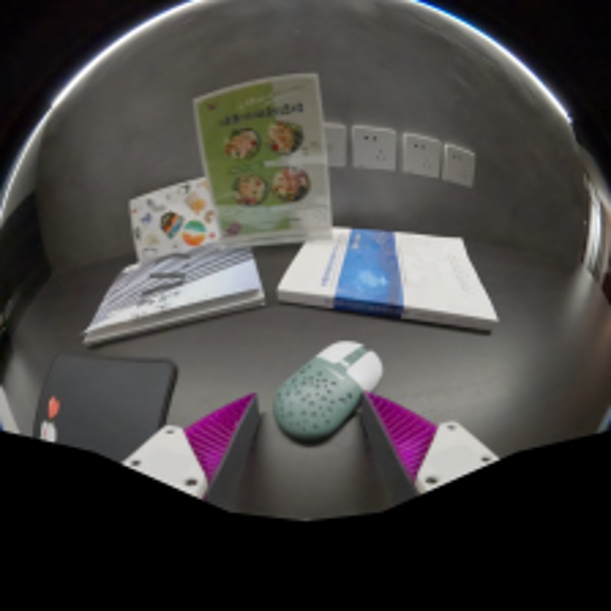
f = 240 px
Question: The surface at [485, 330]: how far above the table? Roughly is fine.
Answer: 0 mm

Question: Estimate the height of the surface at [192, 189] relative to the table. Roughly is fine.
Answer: 132 mm

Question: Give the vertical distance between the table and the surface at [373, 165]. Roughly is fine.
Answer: 156 mm

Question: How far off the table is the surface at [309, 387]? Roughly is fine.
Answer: 34 mm

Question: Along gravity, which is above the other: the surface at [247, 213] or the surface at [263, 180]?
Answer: the surface at [263, 180]

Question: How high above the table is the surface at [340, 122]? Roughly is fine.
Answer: 244 mm

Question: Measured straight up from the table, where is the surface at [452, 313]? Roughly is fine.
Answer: 20 mm

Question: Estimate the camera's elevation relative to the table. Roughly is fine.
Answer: 193 mm

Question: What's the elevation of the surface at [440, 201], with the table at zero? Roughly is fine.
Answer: 96 mm

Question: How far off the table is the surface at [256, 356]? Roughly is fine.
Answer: 0 mm

